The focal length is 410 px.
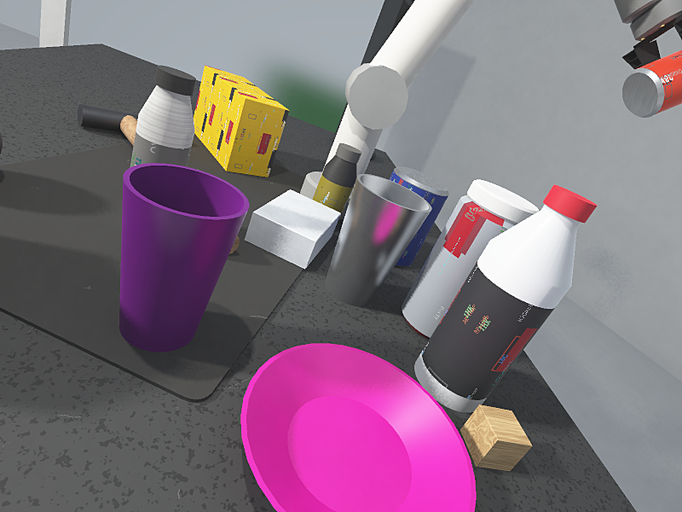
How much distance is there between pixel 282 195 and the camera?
47.4cm

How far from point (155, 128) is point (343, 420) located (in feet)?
0.877

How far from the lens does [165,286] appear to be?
228 millimetres

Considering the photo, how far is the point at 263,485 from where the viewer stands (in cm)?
19.0

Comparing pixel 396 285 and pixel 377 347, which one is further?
pixel 396 285

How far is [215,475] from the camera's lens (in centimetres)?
20.8

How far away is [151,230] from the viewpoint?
20.9cm

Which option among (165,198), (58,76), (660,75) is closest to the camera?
(165,198)

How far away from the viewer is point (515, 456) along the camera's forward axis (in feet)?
0.916

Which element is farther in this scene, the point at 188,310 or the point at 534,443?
the point at 534,443

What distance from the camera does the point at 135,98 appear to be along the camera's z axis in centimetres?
71.5

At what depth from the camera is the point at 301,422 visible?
0.251 m

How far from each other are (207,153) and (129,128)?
0.377 ft

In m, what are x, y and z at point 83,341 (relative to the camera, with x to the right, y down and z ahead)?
(-0.155, 0.052, 0.244)

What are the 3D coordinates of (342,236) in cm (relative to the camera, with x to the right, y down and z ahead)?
(0.1, -1.8, 38.1)

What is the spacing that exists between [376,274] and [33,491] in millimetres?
276

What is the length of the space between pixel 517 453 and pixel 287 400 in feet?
0.533
